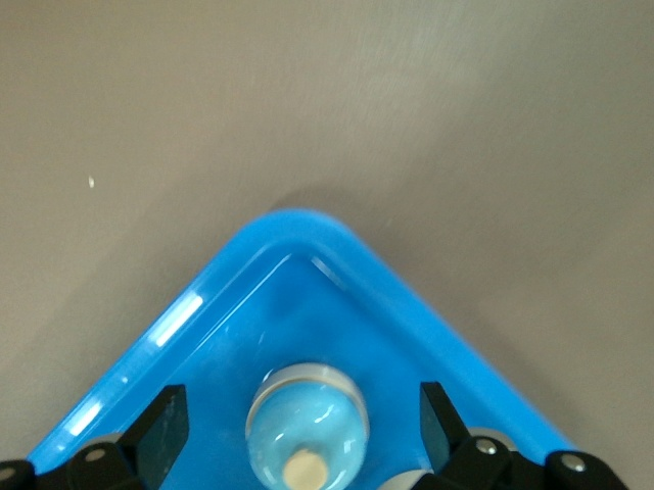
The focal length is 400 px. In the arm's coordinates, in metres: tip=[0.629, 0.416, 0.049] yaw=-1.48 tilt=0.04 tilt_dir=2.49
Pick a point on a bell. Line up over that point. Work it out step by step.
Bell: at (306, 429)
Going straight down, the gripper lands at: (310, 347)
Gap right in the picture: about 0.000 m
Gap up in the picture: about -0.026 m
Picture right, in the arm's axes = (cos(yaw), sin(yaw)) = (cos(-1.48), sin(-1.48)) = (0.091, -0.996)
Picture up, in the arm's axes = (-sin(yaw), cos(yaw)) = (0.996, 0.091)
Move = gap right * picture right + gap up * picture up = 0.000 * (0.091, -0.996) + (-0.026) * (0.996, 0.091) = (-0.026, -0.002) m
New position = tip + move = (0.629, 0.416) + (-0.026, -0.002) = (0.603, 0.414) m
Distance to move = sqrt((-0.026)^2 + (-0.002)^2) = 0.026 m
Lined up before moving (within 0.02 m)? 0.026 >= 0.02, so no
